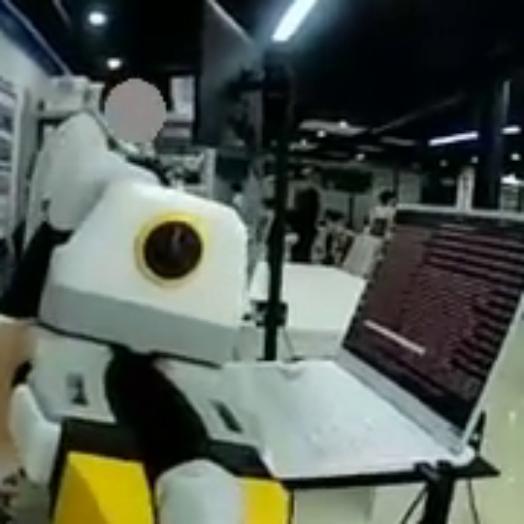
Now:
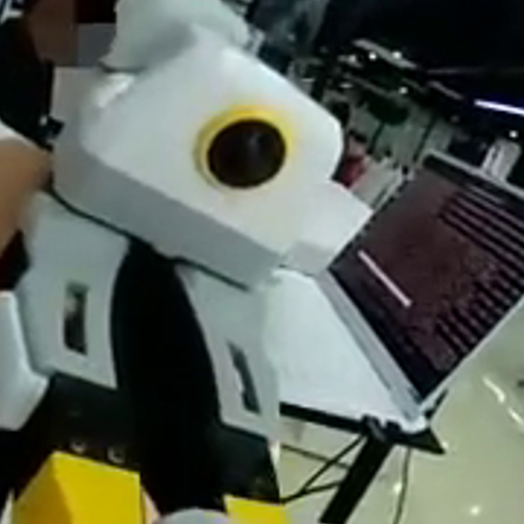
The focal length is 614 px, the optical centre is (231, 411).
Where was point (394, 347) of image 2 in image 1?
[424, 395]
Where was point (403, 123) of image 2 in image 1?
[370, 188]
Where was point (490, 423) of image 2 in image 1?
out of view
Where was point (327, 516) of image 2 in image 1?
out of view
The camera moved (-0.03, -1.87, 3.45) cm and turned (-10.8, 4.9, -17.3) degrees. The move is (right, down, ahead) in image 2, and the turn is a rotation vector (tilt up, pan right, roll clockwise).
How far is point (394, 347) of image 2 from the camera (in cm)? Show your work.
Same point in image 1: (424, 395)
Lens distortion: too large to triangulate
Estimated depth: about 61.0 cm
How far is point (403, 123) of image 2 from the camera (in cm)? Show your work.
Same point in image 1: (370, 188)
Lens distortion: too large to triangulate
Estimated depth: about 448.1 cm
